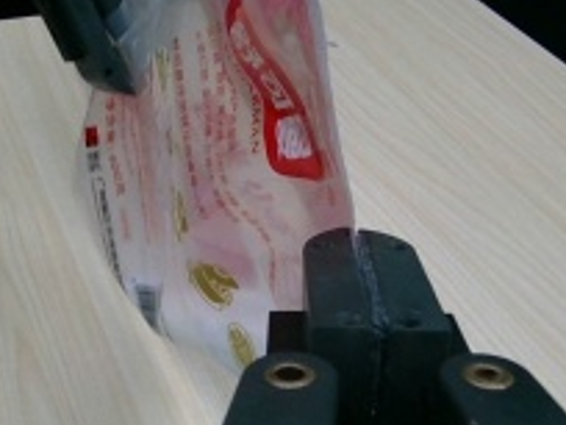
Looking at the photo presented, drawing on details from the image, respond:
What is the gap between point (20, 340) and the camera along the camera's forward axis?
0.304 meters

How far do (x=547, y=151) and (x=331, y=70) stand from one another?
190 millimetres

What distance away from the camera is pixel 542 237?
1.333ft

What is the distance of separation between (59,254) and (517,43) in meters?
0.485

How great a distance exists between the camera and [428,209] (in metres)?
0.411

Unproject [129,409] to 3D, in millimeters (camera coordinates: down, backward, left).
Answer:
(94, -285, 73)

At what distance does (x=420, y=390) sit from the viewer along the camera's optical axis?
0.078 meters

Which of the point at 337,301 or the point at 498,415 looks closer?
the point at 498,415

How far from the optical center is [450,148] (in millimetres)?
464

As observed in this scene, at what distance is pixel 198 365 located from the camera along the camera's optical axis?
307 mm

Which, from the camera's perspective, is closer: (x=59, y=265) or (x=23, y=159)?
(x=59, y=265)

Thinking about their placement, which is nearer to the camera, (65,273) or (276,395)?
(276,395)

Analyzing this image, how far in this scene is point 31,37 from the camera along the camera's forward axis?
1.626 feet

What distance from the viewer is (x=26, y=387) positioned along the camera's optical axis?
28.7 centimetres

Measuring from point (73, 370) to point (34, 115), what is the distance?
8.21 inches

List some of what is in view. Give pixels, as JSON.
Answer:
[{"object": "pouch", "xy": [220, 145]}]

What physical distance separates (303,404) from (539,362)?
1.017 feet

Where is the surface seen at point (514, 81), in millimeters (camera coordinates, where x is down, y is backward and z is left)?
(-119, -548, -212)
